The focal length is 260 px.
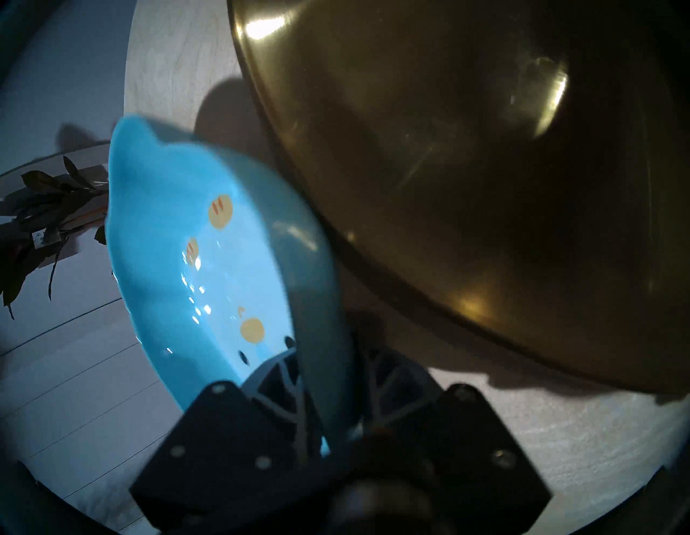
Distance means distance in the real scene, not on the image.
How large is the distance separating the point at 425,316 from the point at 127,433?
2554 mm

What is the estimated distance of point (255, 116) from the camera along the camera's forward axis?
108 mm

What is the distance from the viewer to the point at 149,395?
1854mm

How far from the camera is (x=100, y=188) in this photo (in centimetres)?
103.6

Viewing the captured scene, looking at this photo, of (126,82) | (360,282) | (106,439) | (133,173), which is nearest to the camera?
(360,282)

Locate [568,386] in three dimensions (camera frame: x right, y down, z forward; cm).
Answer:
(7.3, 3.8, 7.0)

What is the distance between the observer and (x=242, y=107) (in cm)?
11.1

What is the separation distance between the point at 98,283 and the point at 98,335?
0.42m

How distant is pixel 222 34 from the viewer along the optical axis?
102 mm

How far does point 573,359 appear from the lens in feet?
0.21

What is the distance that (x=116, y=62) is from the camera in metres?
0.83

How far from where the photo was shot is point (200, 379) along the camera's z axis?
0.18 meters

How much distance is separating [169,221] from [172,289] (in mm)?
52

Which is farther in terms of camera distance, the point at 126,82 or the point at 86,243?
the point at 86,243

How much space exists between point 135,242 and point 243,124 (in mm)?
115

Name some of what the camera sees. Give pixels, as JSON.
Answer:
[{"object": "gold plate", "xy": [467, 168]}, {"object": "blue lobed chick-face dish", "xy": [209, 261]}]

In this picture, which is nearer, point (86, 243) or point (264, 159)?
point (264, 159)

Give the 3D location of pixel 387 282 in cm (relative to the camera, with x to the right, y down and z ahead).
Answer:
(1.8, 0.6, 10.0)
